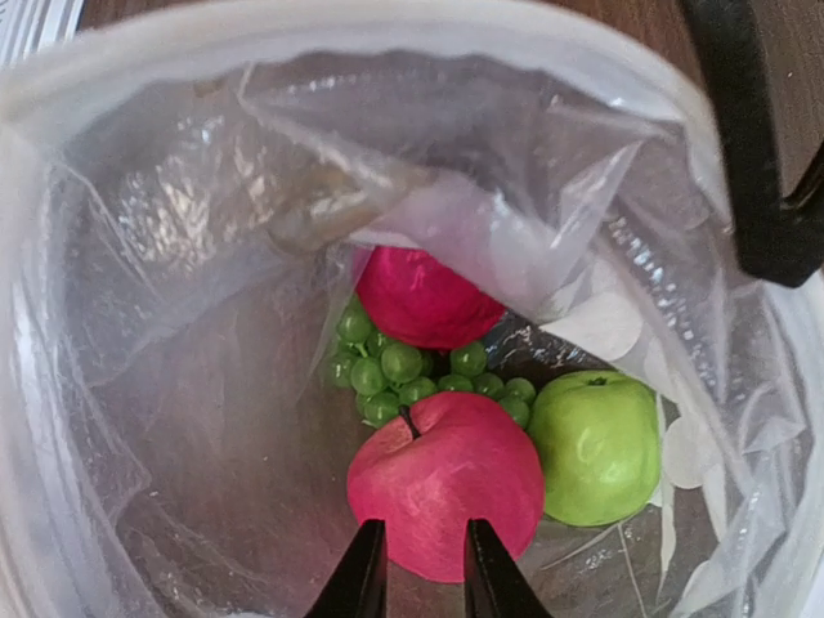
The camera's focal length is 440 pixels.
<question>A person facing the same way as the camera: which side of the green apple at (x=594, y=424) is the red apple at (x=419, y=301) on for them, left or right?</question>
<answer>left</answer>
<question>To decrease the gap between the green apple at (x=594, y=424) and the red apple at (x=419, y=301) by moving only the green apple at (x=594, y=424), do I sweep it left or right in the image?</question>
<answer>left</answer>
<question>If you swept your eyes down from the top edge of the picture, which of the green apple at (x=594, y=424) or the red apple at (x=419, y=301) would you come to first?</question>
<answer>the red apple</answer>
